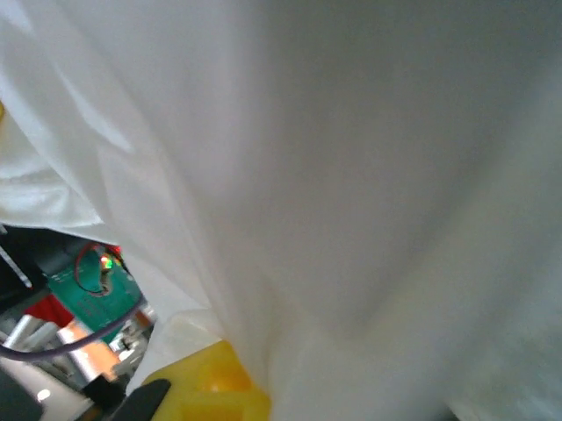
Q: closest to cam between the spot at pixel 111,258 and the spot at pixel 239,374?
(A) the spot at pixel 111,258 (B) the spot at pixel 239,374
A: B
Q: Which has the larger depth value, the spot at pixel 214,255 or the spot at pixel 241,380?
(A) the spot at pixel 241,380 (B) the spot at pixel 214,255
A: B
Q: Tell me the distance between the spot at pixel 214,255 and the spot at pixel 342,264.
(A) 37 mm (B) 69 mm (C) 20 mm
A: A
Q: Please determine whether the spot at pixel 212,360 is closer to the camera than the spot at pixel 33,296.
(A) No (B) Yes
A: B
